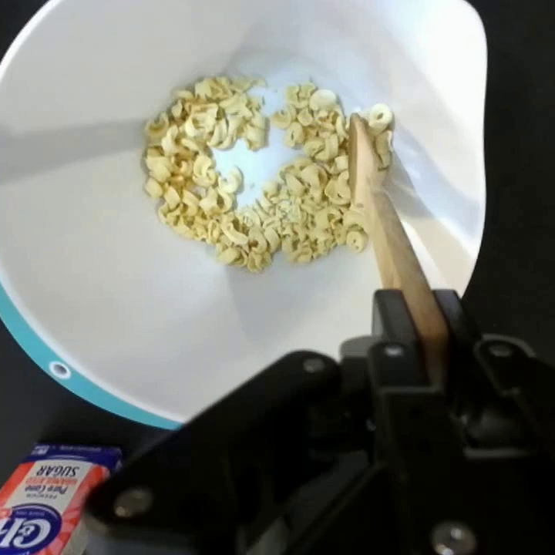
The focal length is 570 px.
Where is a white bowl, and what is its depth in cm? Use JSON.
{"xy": [148, 324], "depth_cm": 42.4}
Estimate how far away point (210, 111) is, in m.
0.421
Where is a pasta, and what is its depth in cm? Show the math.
Pixel: (302, 220)
Edges: (231, 79), (265, 268)
Span in pixels = √((265 - 231)² + (268 - 79)²) = 192 px
Actual span ≈ 15.3 cm
Distance = focal length × actual span / span in pixels = 570 × 15.3 / 192 = 45.4 cm
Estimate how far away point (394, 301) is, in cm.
15.7
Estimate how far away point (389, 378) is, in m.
0.117
